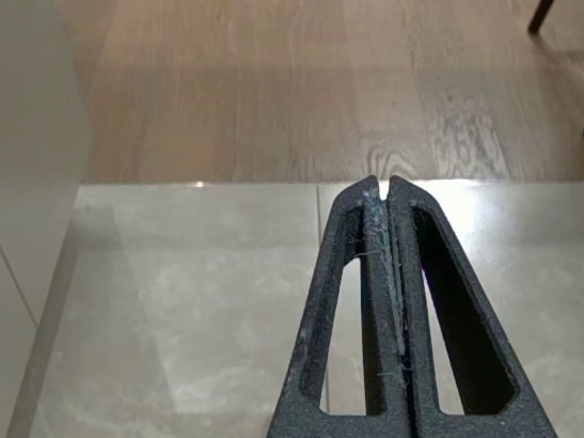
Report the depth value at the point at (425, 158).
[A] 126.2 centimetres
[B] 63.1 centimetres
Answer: [A] 126.2 centimetres
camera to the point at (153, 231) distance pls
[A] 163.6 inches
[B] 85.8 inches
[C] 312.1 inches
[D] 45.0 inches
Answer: [D] 45.0 inches
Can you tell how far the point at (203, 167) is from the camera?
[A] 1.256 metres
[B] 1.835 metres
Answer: [A] 1.256 metres
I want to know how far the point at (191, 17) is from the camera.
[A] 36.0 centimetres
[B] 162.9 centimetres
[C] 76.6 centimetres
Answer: [B] 162.9 centimetres
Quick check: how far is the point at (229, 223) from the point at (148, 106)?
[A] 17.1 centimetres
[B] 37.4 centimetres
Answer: [B] 37.4 centimetres
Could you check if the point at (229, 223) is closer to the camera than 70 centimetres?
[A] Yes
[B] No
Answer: [B] No
